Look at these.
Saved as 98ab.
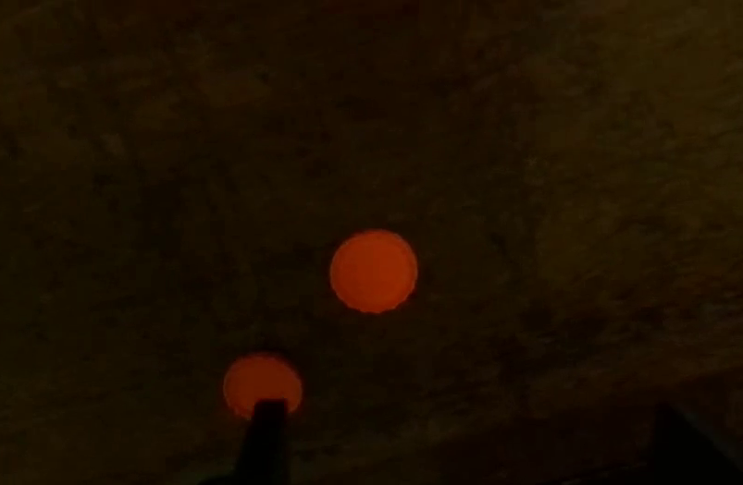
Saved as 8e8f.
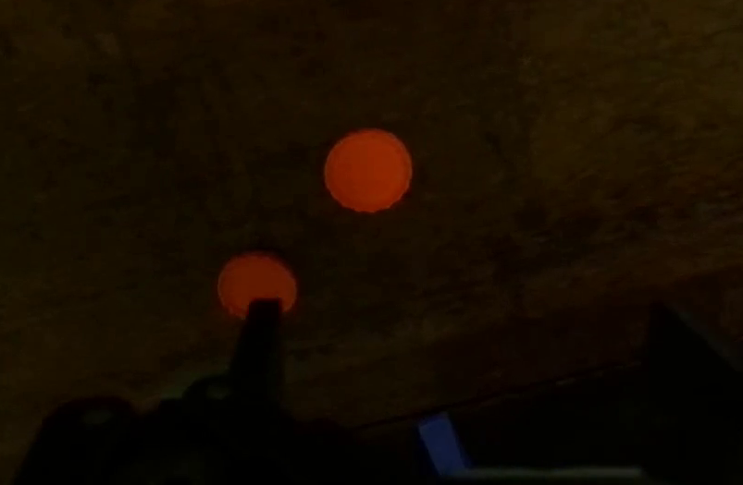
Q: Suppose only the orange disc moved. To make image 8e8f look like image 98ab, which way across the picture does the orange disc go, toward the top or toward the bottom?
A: toward the bottom
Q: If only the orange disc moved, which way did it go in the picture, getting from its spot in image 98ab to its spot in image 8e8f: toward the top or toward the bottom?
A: toward the top
